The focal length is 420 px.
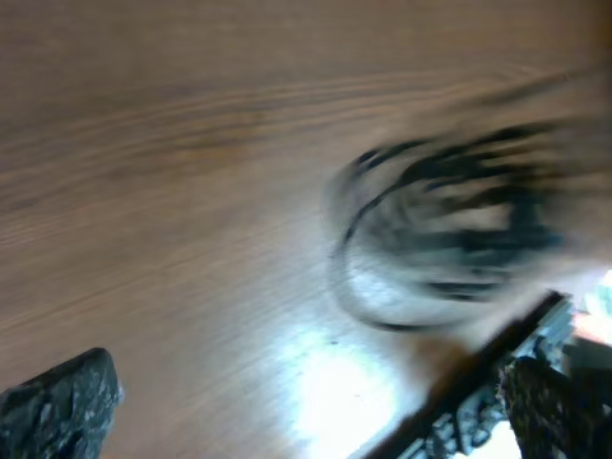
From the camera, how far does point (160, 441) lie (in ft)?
0.94

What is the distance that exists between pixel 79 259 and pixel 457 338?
399 mm

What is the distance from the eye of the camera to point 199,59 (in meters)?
0.29

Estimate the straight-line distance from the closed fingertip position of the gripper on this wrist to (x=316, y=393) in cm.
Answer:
28.8

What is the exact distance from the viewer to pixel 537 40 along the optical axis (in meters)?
0.54

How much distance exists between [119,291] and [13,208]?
2.93 inches

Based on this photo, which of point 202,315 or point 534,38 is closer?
point 202,315

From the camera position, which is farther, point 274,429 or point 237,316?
point 274,429

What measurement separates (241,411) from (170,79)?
246 mm

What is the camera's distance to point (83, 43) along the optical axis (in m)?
0.25

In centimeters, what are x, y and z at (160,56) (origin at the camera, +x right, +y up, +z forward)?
(-9.5, 11.2, 27.2)

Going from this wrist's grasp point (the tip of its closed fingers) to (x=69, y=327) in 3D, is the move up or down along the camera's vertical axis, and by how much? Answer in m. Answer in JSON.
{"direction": "down", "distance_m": 0.025}

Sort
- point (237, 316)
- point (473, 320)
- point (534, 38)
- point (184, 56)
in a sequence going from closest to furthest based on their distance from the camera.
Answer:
1. point (184, 56)
2. point (237, 316)
3. point (473, 320)
4. point (534, 38)

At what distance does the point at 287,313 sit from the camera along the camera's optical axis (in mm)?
339

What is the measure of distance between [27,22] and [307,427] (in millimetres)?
349

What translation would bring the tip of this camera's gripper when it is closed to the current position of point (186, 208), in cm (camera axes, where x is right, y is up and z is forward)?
(-8.4, 4.8, 19.1)

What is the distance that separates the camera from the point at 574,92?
2.002 ft

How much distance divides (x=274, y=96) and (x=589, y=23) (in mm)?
603

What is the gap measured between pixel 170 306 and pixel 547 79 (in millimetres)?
575

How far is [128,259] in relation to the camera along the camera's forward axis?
26.7 centimetres

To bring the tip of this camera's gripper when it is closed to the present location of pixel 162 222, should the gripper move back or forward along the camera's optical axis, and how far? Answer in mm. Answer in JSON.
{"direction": "forward", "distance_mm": 183}

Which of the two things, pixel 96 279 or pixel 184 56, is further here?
pixel 184 56

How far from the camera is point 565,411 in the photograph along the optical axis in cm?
7.5

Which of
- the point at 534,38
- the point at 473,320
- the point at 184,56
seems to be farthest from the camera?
the point at 534,38

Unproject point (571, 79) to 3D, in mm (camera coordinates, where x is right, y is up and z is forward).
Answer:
(401, 226, 605)

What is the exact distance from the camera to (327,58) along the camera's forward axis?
0.35m

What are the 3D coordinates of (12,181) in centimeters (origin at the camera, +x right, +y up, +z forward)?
(-16.1, 2.6, 23.1)
